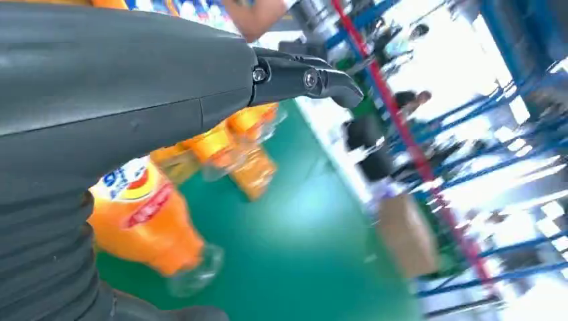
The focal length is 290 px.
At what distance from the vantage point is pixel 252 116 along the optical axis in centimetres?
49.8

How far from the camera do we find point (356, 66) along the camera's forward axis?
2.136 meters

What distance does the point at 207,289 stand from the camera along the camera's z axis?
0.347 m

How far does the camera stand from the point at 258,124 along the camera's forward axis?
50.4cm

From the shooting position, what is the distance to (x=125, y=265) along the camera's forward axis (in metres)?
0.292
